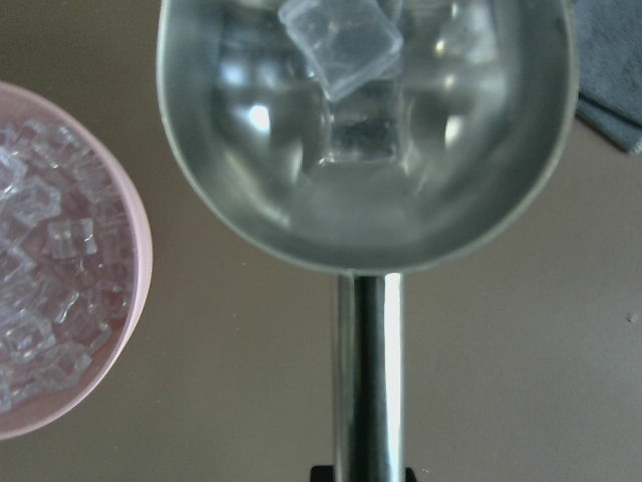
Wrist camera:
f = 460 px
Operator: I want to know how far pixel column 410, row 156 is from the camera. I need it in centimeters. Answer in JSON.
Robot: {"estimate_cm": 13.2}
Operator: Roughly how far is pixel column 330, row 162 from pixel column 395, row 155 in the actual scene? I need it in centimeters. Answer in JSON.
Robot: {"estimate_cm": 1.8}
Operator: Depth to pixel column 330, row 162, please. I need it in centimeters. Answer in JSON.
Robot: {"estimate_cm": 13.1}
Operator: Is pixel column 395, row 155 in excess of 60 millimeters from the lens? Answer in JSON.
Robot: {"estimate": true}
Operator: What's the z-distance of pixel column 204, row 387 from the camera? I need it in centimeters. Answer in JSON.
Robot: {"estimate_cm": 35.8}
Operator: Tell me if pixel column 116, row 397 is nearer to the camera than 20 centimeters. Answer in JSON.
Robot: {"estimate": false}
